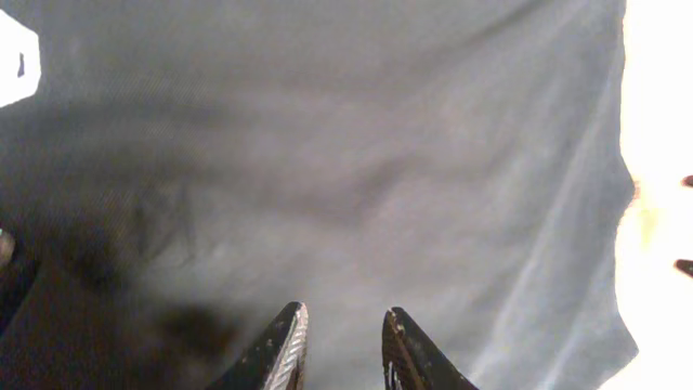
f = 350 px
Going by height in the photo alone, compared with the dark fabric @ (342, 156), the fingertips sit lower.
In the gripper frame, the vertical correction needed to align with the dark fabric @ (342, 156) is 1.4 centimetres up.
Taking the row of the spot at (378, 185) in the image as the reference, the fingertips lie below it.
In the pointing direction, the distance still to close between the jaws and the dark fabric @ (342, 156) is 9.0 centimetres.
